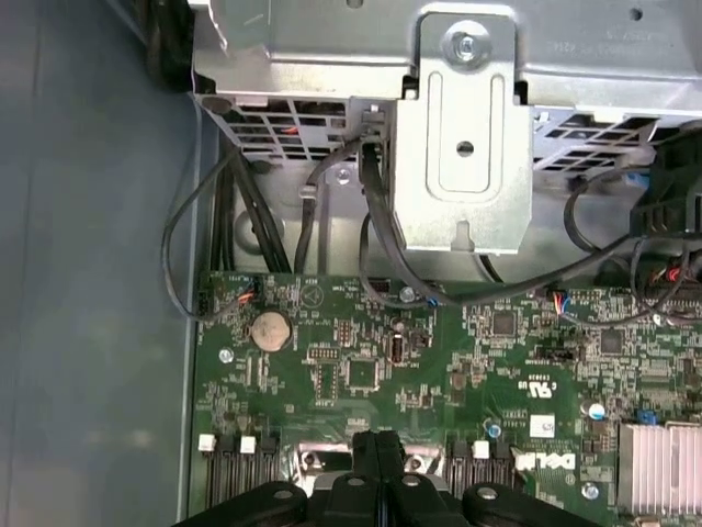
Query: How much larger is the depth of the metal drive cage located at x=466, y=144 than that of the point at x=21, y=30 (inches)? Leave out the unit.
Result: 1.9
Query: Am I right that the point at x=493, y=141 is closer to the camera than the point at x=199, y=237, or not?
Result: yes
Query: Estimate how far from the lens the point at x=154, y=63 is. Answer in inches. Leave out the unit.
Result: 6.3
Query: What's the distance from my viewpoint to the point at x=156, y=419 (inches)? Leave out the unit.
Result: 7.6
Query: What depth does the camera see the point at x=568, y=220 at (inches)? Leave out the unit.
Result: 8.6
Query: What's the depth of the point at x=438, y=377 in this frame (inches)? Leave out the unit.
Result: 9.1
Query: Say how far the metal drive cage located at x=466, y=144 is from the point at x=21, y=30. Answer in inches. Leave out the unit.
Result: 5.2
